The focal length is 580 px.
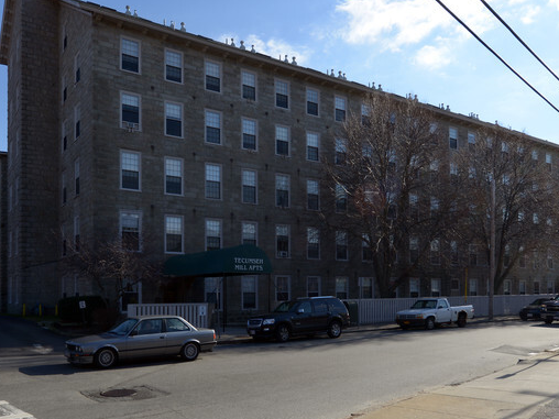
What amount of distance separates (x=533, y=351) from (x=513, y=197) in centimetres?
2345

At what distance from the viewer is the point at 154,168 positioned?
3040 cm

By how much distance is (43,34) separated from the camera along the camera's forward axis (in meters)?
36.3

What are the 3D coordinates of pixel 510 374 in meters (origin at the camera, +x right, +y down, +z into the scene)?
(5.28, 3.78, 13.17)

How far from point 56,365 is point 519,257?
36525 millimetres

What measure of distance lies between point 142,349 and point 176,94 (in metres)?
19.1

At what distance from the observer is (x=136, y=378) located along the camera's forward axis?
13175mm

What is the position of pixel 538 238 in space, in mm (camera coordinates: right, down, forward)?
(18223, 2011, 40443)

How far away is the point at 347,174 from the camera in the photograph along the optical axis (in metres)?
33.2

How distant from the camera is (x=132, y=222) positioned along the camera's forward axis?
96.5ft

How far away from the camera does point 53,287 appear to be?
119 feet

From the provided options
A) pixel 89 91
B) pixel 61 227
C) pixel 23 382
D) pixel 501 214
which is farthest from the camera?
pixel 501 214

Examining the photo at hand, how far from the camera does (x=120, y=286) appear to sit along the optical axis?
80.1ft

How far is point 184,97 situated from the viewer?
105 ft

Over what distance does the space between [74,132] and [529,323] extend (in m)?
27.1

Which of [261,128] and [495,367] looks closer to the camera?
[495,367]

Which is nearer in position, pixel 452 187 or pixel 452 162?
pixel 452 187

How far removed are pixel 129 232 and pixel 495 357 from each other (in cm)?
1886

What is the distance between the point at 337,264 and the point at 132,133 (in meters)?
16.1

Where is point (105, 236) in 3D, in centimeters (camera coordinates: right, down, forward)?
(-852, 134, 2808)

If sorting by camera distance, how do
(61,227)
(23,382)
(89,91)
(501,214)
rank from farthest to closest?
(501,214) > (61,227) > (89,91) > (23,382)

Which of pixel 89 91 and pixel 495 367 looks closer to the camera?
pixel 495 367

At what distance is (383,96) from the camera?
34449 millimetres
